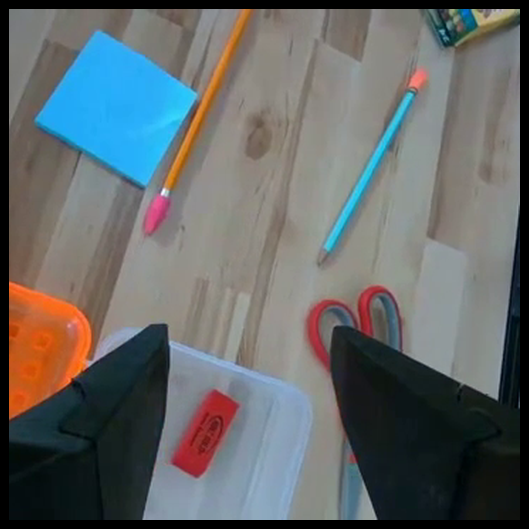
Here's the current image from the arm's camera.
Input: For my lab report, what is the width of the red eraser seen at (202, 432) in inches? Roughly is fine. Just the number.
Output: 1
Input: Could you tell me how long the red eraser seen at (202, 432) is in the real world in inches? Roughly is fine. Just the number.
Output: 2
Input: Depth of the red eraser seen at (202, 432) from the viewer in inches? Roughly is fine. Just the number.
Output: 11
